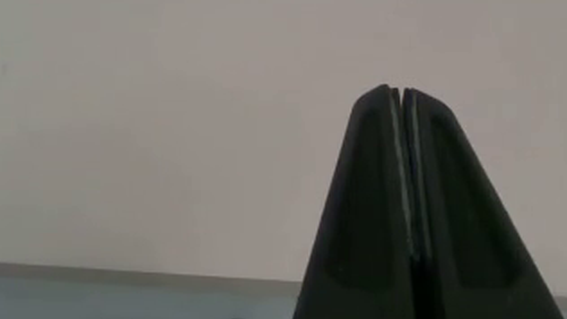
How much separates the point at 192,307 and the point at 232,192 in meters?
0.062

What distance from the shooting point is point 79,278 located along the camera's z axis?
0.983 ft

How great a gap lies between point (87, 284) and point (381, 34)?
0.214 m

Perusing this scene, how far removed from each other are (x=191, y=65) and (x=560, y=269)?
0.755ft

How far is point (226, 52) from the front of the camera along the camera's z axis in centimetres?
35.7

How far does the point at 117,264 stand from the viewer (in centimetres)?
29.6

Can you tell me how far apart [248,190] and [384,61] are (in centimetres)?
11.5

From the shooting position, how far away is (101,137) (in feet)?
1.074

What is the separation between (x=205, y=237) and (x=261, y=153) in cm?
5.3

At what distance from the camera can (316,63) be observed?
0.348m

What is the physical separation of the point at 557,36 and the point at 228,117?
21.1cm

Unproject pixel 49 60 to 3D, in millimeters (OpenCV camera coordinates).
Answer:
(-135, -59, 359)

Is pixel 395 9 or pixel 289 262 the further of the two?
pixel 395 9

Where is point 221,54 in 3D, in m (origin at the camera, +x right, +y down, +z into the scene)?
(-0.036, -0.063, 0.356)

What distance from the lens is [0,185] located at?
316 millimetres

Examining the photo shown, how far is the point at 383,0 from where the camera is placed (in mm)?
377

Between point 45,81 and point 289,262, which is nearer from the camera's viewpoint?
point 289,262

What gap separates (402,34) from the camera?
358 millimetres

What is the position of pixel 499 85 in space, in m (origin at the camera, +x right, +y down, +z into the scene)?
(0.127, -0.044, 0.333)

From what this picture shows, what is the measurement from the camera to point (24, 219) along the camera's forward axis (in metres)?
0.306
